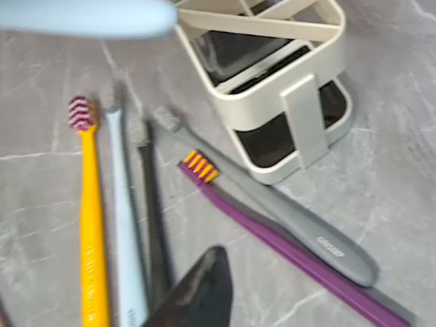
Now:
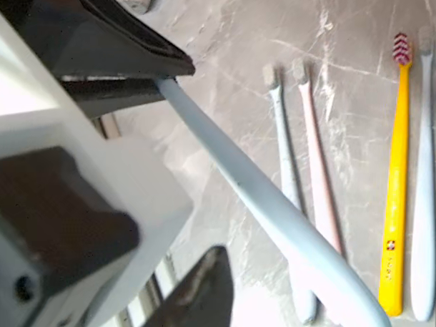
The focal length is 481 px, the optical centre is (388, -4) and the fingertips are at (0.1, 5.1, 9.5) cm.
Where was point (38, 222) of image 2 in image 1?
out of view
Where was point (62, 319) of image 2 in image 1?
out of view
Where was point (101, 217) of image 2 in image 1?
out of view
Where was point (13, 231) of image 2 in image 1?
out of view
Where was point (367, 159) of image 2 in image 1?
[50, 253]
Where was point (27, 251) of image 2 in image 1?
out of view
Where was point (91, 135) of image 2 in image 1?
out of view
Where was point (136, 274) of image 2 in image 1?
out of view
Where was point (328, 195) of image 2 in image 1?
out of view
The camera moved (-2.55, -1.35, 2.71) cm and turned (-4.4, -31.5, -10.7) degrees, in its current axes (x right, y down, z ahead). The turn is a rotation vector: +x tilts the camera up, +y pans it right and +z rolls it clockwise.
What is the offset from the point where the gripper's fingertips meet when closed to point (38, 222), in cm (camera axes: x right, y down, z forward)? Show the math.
Same point in image 1: out of view, so can't triangulate
Depth ≈ 9.0 cm
Right of the camera ≈ -6.5 cm
Down from the camera ≈ 3.9 cm
From the fingertips = (right, down, depth) - fingertips = (-6.5, 3.9, 9.0) - (0.1, 5.1, 9.5) = (-6.6, -1.2, -0.5) cm
Between the fingers? no
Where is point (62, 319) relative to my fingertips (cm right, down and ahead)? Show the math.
Same point in image 1: out of view, so can't triangulate
Depth ≈ 9.2 cm
Right of the camera ≈ -6.2 cm
Down from the camera ≈ 5.8 cm
From the fingertips = (right, down, depth) - fingertips = (-6.2, 5.8, 9.2) - (0.1, 5.1, 9.5) = (-6.3, 0.7, -0.3) cm
Between the fingers? no
